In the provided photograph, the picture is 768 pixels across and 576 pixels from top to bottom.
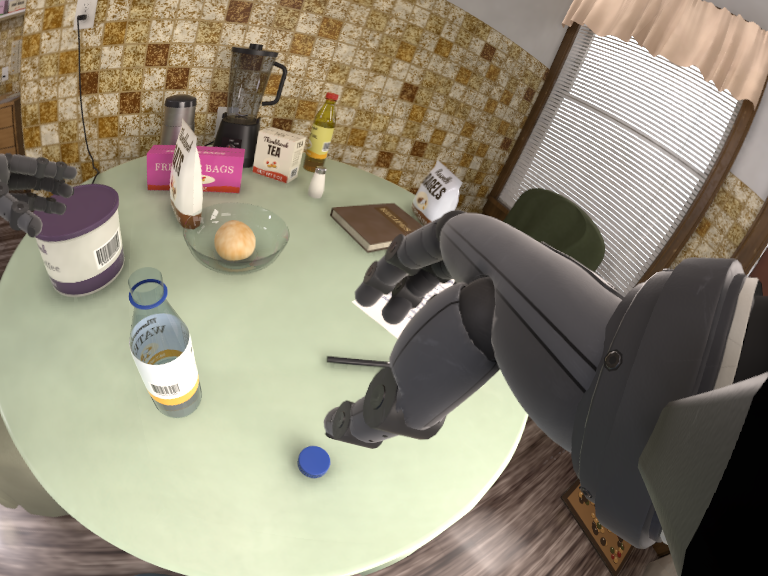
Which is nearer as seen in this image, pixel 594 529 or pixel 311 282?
pixel 311 282

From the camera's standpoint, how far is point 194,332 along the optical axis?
1.382ft

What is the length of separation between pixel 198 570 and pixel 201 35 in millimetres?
1266

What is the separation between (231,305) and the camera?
0.48m

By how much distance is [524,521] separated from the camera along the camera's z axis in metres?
1.02

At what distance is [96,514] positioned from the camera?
188mm

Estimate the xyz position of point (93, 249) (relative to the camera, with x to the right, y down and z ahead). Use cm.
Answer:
(-44.2, -5.9, 35.2)

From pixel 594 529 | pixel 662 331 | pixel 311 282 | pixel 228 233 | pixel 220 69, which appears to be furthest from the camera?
pixel 594 529

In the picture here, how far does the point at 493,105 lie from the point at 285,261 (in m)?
1.42

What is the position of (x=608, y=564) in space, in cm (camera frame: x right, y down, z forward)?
(104.5, 128.8, 85.1)

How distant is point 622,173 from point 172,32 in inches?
75.27

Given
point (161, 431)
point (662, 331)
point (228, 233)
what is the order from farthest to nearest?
1. point (228, 233)
2. point (161, 431)
3. point (662, 331)

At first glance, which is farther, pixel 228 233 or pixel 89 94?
pixel 89 94

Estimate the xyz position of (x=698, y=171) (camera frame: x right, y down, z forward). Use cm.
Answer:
(136.1, -50.4, 86.6)

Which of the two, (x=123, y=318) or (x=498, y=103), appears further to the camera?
(x=498, y=103)

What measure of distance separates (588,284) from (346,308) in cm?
51.7

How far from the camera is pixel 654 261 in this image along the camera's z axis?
3.620 ft

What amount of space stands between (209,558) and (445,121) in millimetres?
1651

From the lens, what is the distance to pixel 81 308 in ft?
1.17

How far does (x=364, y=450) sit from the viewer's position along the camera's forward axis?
380mm

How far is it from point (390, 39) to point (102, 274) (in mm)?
1212

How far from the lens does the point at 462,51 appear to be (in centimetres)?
113.8

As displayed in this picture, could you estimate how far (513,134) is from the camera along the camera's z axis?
1622mm
